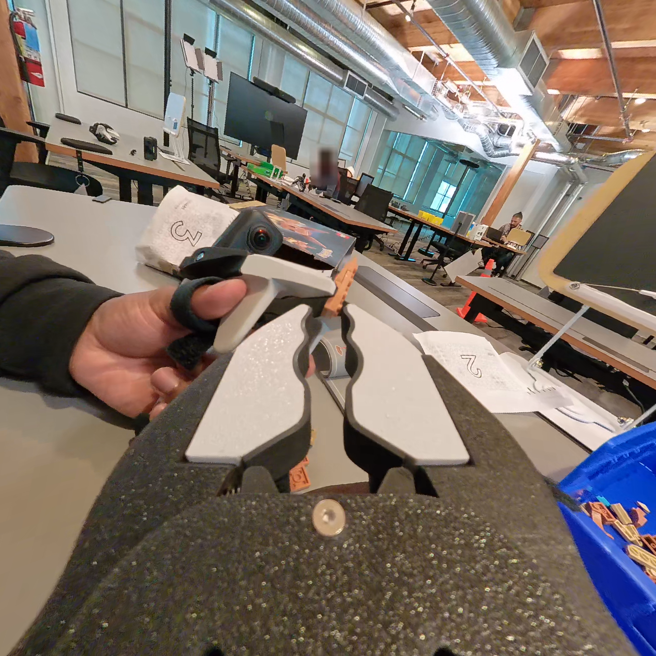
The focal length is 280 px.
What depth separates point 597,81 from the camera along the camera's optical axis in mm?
3580

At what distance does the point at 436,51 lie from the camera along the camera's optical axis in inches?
173.59

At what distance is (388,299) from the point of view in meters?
0.60

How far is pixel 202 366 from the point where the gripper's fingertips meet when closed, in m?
0.09

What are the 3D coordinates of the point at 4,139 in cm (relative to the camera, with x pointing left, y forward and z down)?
(153.1, 130.4, -89.4)

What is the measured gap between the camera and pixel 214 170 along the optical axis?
11.930ft

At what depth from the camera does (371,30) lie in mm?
4141

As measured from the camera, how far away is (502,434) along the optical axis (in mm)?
69

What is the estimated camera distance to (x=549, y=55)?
3448 mm

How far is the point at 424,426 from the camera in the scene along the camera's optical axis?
7.1 centimetres

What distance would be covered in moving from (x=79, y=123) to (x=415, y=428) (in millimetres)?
2804

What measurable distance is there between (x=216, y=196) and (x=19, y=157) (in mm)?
1233

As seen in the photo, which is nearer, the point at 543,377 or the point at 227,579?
the point at 227,579

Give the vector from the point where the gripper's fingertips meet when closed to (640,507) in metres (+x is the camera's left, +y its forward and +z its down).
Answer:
(-0.321, 0.138, 0.193)

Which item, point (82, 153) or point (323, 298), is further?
point (82, 153)

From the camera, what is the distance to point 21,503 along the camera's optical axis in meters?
0.15

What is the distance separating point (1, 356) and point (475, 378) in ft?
1.61

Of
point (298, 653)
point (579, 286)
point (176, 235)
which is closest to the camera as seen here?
point (298, 653)

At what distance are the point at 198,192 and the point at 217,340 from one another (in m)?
2.02

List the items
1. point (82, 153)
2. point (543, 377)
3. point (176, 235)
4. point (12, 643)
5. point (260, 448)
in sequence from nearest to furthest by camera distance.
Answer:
point (260, 448)
point (12, 643)
point (176, 235)
point (543, 377)
point (82, 153)

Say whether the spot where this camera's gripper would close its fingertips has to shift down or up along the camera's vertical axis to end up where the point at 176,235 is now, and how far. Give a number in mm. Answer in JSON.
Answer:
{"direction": "up", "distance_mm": 122}

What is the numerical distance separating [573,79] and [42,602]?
609.8cm

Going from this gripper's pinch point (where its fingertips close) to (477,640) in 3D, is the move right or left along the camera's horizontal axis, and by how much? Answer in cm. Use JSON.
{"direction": "right", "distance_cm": 2.1}

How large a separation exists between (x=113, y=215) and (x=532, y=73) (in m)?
4.98

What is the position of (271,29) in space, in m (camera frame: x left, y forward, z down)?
(0.969, 4.746, -5.140)

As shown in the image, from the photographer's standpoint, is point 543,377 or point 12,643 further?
point 543,377

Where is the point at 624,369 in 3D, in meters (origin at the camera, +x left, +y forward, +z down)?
(-1.278, 1.186, 0.179)
